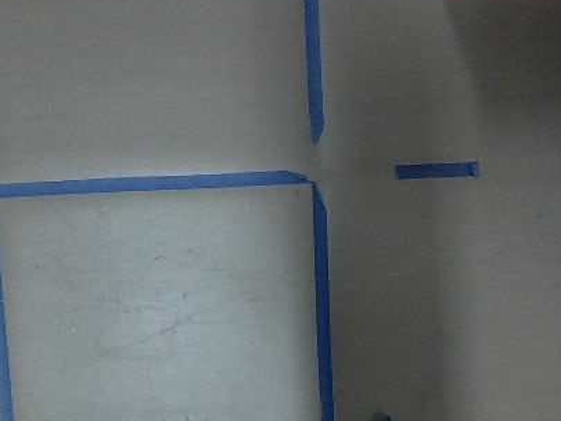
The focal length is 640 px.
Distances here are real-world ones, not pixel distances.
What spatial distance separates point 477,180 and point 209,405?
0.849 ft

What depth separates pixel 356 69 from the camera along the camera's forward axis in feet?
1.497

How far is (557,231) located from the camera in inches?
18.39

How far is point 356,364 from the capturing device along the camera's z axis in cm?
48.0

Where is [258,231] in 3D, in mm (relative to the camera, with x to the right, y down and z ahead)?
(-16, 16, 470)

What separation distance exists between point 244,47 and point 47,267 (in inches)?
8.47

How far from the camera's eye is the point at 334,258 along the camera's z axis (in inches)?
18.56

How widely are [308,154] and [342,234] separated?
64 millimetres

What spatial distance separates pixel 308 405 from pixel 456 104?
0.247 m

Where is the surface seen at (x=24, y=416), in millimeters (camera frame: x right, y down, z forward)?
(-193, 155, 488)

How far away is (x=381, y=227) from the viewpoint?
469mm

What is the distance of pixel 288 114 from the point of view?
460 millimetres

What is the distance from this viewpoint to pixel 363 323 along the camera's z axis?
477 mm

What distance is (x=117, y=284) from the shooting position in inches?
18.73

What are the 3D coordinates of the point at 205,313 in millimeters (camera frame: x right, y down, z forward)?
(-55, 76, 477)

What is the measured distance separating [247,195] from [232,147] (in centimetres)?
3.7

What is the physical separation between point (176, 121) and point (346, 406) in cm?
24.7

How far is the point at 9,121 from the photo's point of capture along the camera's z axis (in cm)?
46.3
